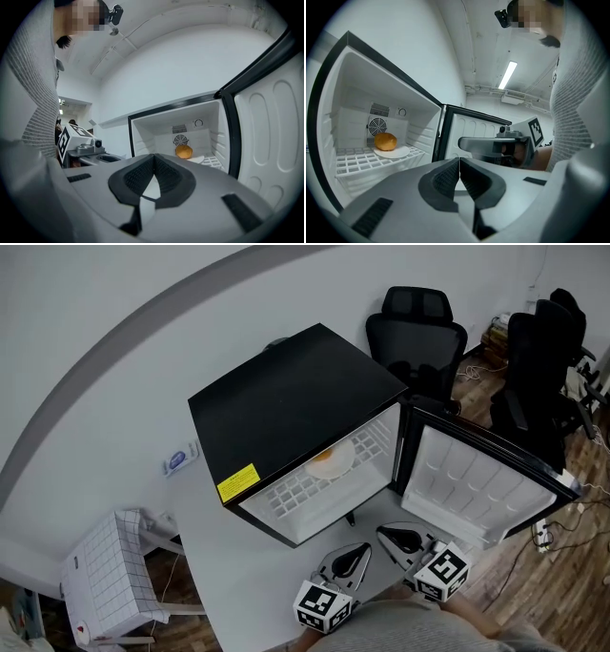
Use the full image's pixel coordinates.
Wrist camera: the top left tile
What's the camera's distance to the golden bun at pixel <183, 151>? Answer in feet. Roughly is fine. Tell me briefly.
Answer: I'd say 1 ft.
I need to know: is the point at <117, 110> over 9 ft from the camera? True or false?
Answer: false
For the log: distance between the point at <115, 113> and the golden bun at pixel <183, 151>? Answer in feet. Roughly is fine. Tell me briefly.
Answer: Roughly 5 ft in a straight line.
How far are the point at <112, 57> and the point at <146, 124> from each other? Answer in feet. Roughly is fine. Tell me briefly.
Answer: That's roughly 8 ft.
The point at <112, 57> and the point at <157, 106>: which one is nearer to the camera? Tell me briefly.
Answer: Looks like the point at <157, 106>.
